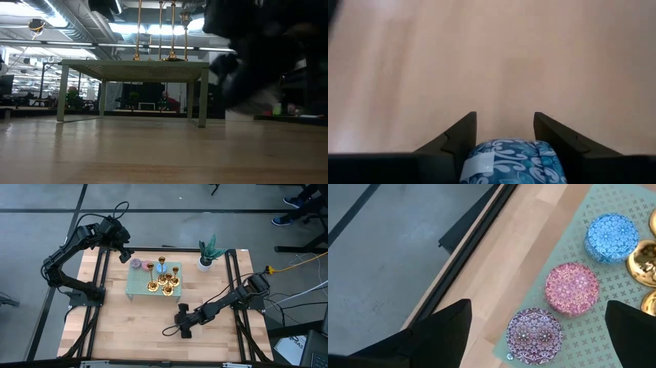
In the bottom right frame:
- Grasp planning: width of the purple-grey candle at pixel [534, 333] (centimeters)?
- about 6.2 cm
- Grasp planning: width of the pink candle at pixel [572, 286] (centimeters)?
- about 6.2 cm
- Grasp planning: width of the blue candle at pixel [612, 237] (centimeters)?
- about 6.6 cm
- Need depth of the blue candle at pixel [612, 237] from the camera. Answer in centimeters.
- about 29.6 cm
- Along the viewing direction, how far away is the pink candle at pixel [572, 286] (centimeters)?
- about 27.9 cm
